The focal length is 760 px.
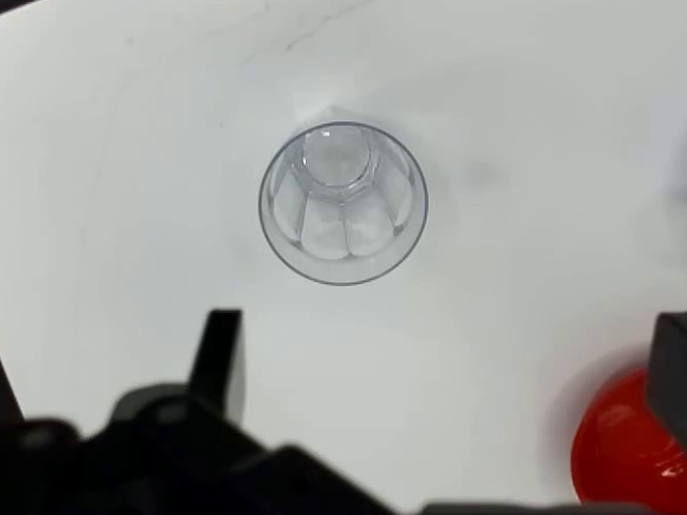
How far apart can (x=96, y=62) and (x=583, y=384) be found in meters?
0.457

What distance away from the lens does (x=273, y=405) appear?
63.9 centimetres

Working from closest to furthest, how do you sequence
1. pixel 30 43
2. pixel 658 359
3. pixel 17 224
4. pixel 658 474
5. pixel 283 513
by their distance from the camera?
pixel 283 513 → pixel 658 359 → pixel 30 43 → pixel 17 224 → pixel 658 474

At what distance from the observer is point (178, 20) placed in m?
0.528

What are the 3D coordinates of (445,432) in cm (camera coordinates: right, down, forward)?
(8.5, 14.8, 64.9)

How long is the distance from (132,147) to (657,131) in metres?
0.384

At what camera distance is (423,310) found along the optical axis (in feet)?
2.000

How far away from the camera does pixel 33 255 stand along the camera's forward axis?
589 mm

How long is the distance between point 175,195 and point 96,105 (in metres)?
0.087

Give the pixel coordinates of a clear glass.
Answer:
(343, 203)

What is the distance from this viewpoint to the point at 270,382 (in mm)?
631

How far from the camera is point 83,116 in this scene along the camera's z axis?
21.68 inches

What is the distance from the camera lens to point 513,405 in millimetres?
641

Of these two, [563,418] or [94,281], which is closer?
[94,281]

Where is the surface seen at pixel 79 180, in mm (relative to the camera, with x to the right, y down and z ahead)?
(-200, -58, 568)

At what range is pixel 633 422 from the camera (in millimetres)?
640

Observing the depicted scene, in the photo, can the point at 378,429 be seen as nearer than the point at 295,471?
No

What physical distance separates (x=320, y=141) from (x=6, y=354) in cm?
31.5
